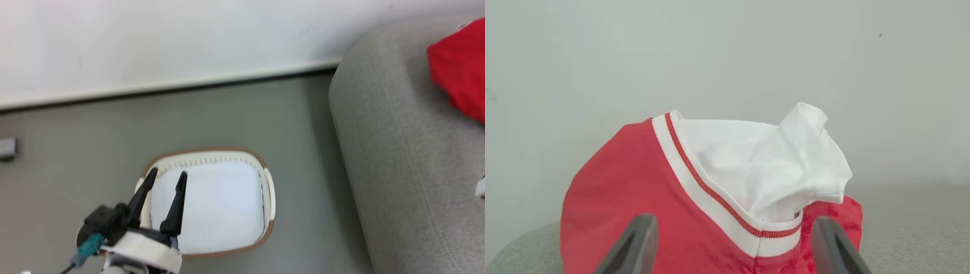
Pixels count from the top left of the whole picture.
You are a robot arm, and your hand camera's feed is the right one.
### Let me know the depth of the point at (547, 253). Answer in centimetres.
32.2 centimetres

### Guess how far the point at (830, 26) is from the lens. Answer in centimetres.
55.8 centimetres

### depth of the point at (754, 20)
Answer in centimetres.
51.3 centimetres

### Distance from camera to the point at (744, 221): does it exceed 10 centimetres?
yes

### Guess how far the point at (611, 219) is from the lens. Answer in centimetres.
21.6 centimetres

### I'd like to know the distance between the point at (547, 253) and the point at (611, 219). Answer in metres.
0.147 metres

